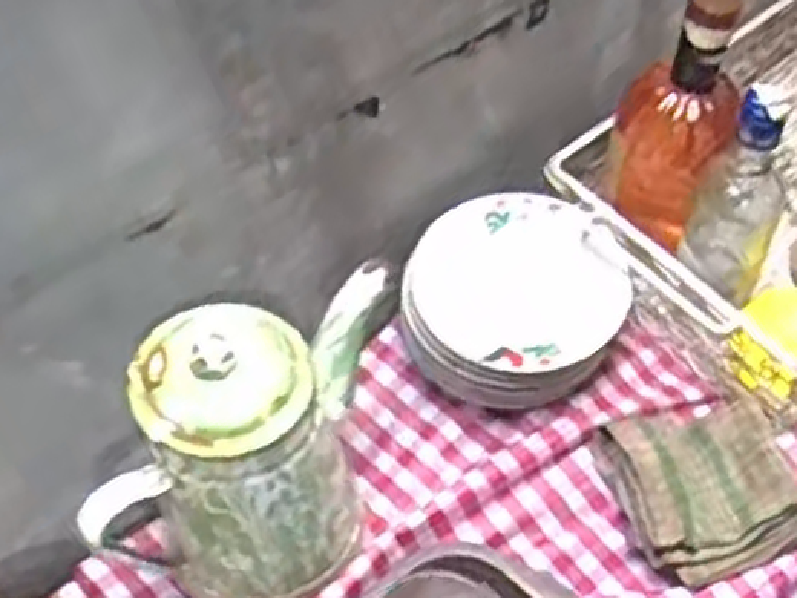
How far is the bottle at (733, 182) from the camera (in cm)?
77.2
